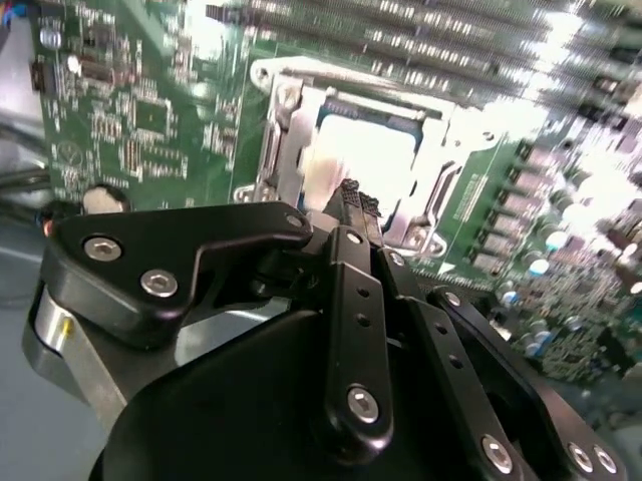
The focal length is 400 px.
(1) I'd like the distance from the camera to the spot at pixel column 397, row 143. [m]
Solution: 0.160 m.
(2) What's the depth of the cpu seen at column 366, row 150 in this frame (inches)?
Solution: 6.4 in.
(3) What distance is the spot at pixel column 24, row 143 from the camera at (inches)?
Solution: 8.0 in.
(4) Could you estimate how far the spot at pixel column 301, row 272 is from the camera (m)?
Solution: 0.111 m.
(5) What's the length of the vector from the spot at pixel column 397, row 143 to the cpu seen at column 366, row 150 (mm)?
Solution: 13 mm.
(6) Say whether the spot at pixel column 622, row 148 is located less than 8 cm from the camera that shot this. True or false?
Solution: False.
